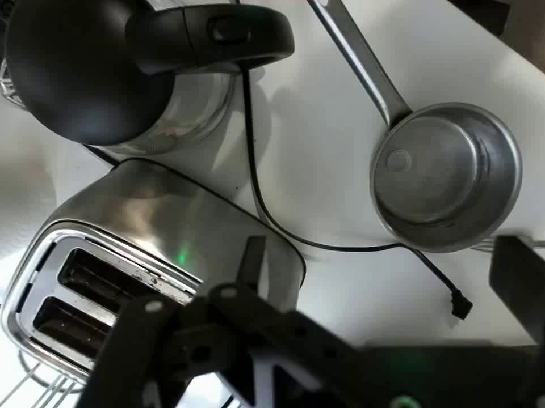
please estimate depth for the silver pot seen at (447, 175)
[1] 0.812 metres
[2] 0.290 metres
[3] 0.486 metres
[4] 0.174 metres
[3]

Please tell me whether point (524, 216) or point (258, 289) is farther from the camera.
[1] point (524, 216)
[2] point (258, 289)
[1]

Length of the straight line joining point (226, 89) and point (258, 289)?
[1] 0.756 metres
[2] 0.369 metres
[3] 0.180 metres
[2]

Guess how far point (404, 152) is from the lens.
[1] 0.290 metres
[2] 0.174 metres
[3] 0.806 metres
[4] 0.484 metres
[4]

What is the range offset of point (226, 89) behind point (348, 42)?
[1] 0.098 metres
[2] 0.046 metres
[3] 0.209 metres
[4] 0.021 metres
[1]

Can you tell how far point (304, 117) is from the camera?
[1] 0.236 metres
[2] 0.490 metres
[2]

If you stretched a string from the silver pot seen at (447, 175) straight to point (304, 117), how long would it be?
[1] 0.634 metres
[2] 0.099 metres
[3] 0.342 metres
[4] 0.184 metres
[4]

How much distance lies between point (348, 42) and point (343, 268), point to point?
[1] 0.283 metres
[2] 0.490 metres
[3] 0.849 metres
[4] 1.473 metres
[1]

